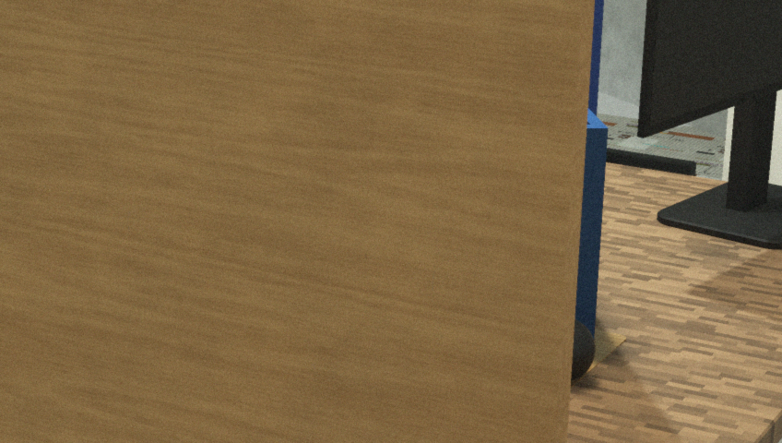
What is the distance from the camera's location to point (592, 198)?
64.06 inches

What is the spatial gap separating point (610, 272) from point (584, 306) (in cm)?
28.1

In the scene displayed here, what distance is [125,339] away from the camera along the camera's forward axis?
1.180 m

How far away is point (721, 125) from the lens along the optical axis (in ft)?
20.270

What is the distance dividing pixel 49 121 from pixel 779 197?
1227mm

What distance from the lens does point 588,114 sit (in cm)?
165.5

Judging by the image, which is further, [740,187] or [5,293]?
[740,187]

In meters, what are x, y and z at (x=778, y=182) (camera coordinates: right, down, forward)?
(0.632, -0.064, 3.002)

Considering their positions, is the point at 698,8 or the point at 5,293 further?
the point at 698,8

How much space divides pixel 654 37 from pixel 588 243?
1.010ft

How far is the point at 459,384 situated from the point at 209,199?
0.630ft

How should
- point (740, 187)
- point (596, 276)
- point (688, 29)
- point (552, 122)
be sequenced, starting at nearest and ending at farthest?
point (552, 122) → point (596, 276) → point (688, 29) → point (740, 187)

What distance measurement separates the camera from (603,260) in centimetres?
196.9

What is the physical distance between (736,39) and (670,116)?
0.148 m

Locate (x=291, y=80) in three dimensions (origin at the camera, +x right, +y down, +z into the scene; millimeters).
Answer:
(-58, -82, 1074)

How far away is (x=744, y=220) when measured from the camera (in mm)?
2095

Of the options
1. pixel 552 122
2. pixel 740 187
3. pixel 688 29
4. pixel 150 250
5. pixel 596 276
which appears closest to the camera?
pixel 552 122

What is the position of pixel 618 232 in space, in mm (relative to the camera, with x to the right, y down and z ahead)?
(256, 12, 2070)

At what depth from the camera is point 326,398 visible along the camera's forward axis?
1118mm

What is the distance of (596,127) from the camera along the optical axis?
161.0 centimetres

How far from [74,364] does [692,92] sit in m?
0.930

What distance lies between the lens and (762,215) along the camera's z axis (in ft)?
6.939
